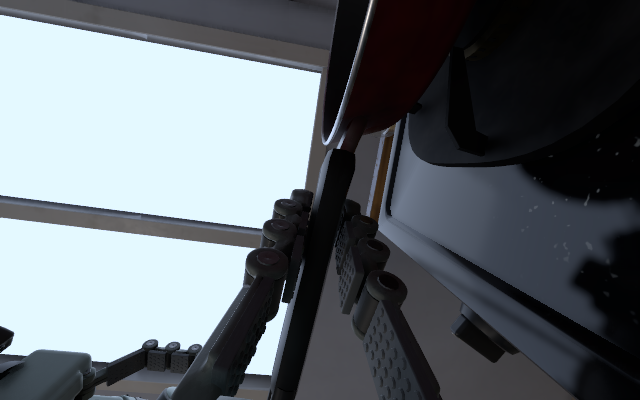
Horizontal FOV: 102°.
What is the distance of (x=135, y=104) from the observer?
742mm

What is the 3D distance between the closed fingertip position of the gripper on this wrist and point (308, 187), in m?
0.609

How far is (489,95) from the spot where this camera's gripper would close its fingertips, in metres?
0.141

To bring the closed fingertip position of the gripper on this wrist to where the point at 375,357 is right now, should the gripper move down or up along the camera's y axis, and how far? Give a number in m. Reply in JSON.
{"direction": "down", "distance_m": 0.037}

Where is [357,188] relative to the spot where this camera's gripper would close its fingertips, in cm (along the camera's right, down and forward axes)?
(11.0, -4.8, 62.2)

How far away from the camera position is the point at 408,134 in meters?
0.287

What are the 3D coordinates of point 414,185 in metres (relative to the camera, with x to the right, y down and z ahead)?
(0.098, -0.015, 0.270)

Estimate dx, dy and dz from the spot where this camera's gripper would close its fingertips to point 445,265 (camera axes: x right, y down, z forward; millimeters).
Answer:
(89, 34, 39)

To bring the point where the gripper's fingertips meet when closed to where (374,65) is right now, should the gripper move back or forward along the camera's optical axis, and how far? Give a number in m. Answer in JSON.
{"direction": "back", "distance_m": 0.038}

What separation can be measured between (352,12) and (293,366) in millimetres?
315

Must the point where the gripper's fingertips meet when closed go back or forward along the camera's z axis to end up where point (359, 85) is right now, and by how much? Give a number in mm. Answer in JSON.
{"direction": "back", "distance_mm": 31}

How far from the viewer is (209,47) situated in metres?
0.682

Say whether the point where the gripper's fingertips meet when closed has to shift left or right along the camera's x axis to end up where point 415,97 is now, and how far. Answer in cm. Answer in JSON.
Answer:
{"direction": "right", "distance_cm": 5.0}

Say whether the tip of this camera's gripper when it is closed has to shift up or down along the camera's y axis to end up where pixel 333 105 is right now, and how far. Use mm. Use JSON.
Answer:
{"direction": "up", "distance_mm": 111}

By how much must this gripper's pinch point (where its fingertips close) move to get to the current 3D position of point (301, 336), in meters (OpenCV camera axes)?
(-0.010, 0.047, -0.033)

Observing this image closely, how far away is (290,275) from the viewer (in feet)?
0.322

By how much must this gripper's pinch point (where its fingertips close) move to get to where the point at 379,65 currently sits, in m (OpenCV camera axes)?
(0.024, -0.072, -0.037)

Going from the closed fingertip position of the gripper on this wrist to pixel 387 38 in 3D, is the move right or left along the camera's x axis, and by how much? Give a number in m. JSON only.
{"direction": "right", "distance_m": 0.025}
